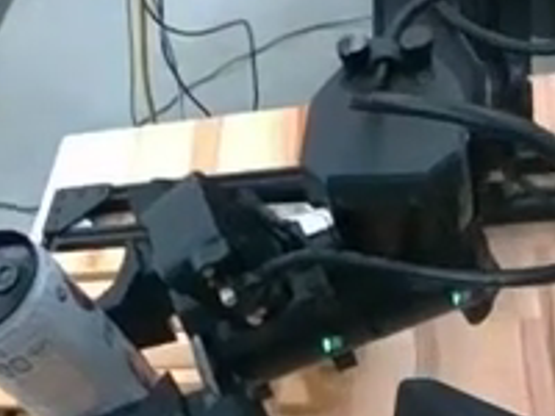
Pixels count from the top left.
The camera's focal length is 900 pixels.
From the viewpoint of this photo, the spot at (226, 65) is 253.5 centimeters away.
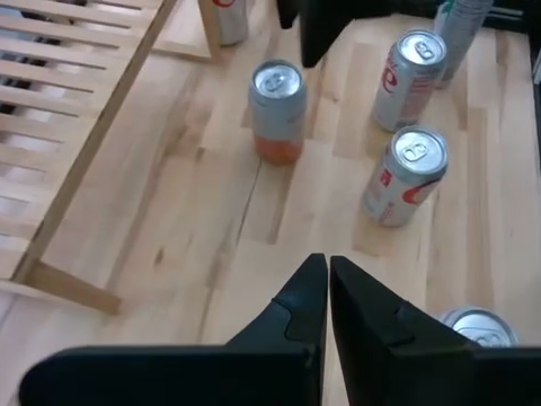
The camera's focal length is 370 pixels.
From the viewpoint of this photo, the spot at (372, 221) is 43.5 centimeters away.
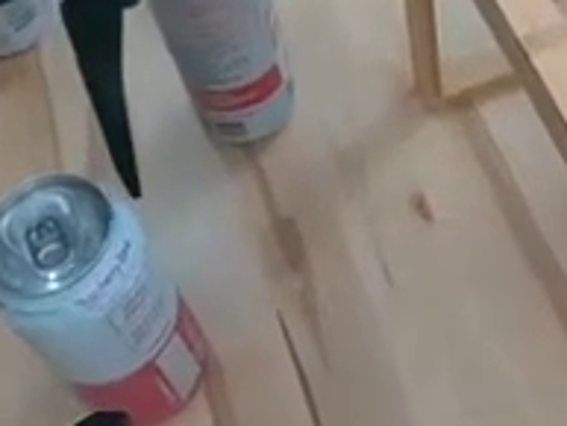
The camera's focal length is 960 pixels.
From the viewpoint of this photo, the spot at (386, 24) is 54.8 centimeters away.
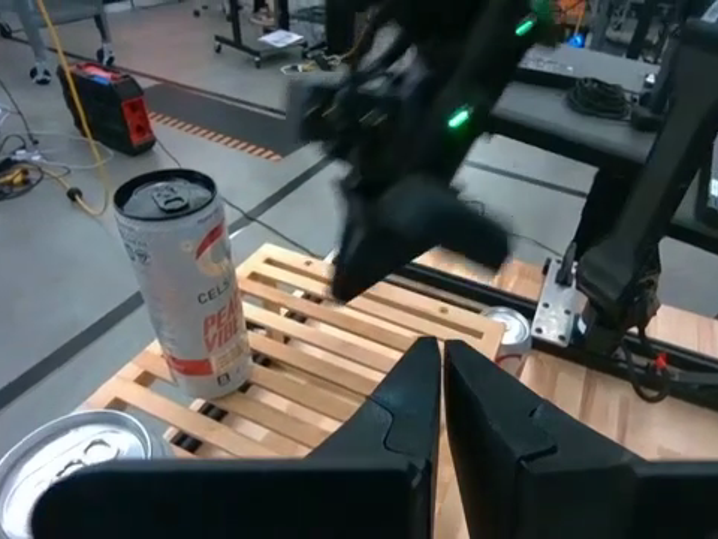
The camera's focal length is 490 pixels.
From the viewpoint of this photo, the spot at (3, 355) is 170.4 centimeters away.
